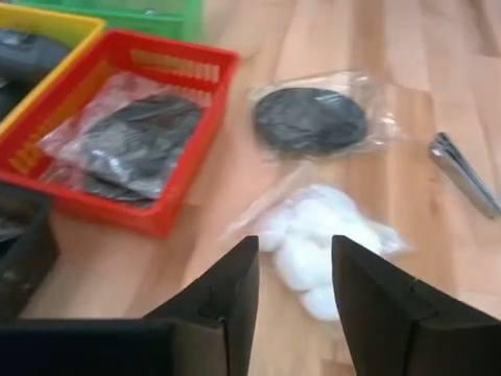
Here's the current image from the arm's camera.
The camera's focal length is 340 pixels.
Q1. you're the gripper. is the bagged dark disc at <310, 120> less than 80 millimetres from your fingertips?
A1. No

